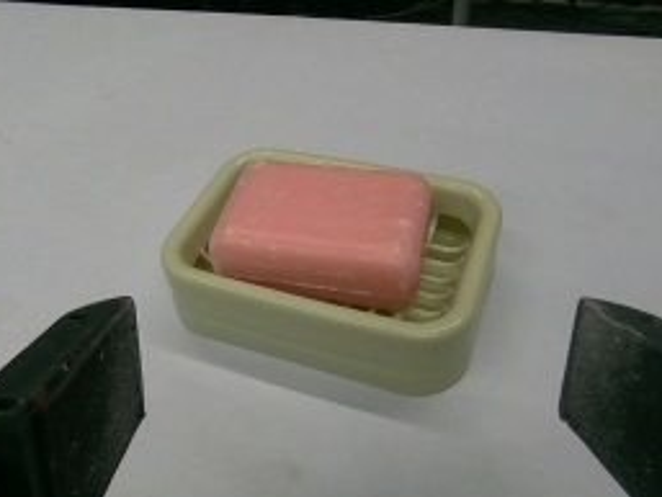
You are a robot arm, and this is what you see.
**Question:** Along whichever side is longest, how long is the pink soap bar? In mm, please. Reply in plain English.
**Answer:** The estimated length of the pink soap bar is 74mm.

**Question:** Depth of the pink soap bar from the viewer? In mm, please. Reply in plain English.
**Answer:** The z-distance from the camera to the pink soap bar is 197mm.

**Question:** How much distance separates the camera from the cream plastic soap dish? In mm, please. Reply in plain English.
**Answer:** Measured from the camera, the cream plastic soap dish is 187mm away.

